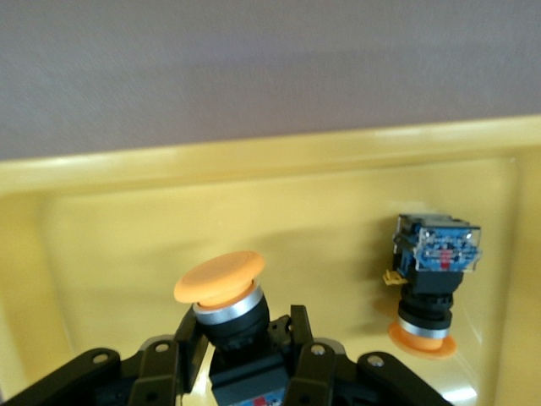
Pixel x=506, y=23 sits 7 inches from the camera.
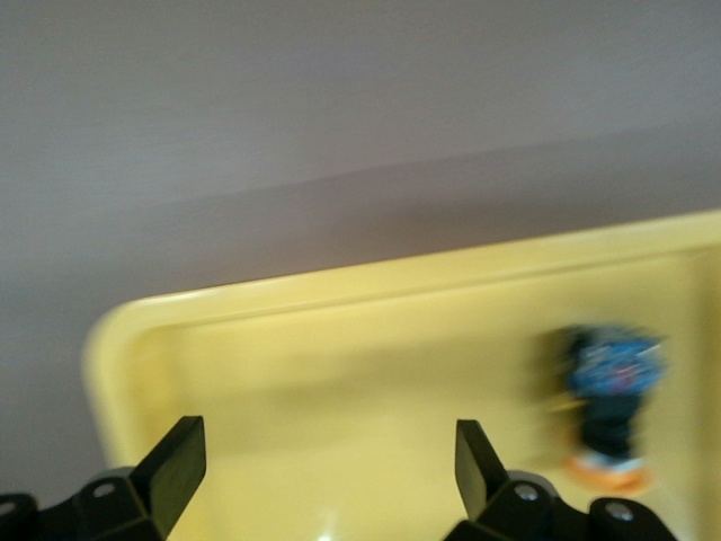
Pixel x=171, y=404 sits 9 inches from the camera.
